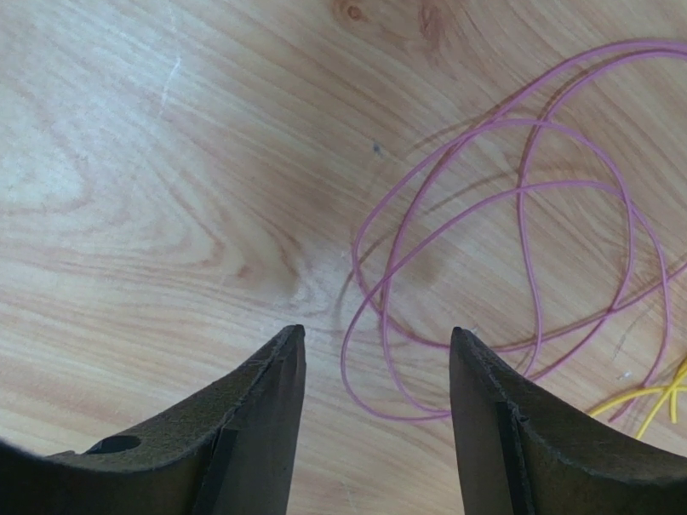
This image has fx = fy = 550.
How far is the spot at pixel (660, 386) from where the picture was taken? Measure in mm. Just the number.
195

Estimate the distance from the camera to the spot at pixel (99, 324). Measure in mm. Just the number.
161

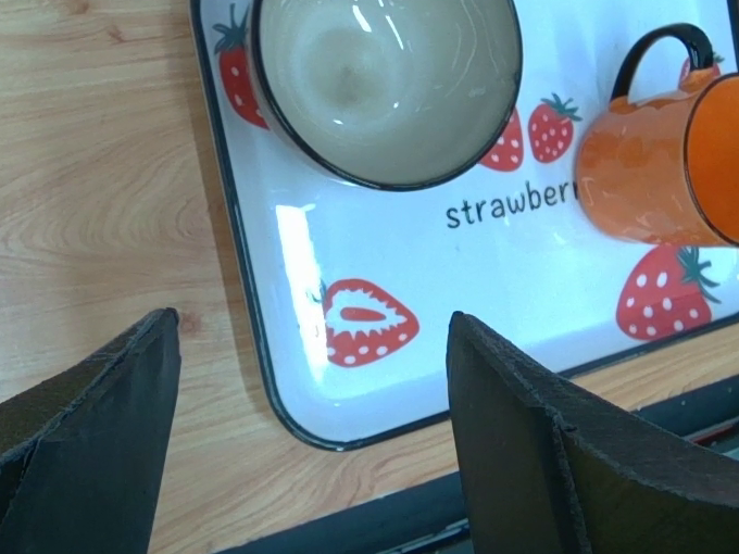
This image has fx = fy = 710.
How far is the spot at pixel (510, 514) from where the picture was taken? Measure in mm. Just the number.
103

Estimate the distance from the camera to the spot at pixel (364, 256). Measure in mm. Just the number.
375

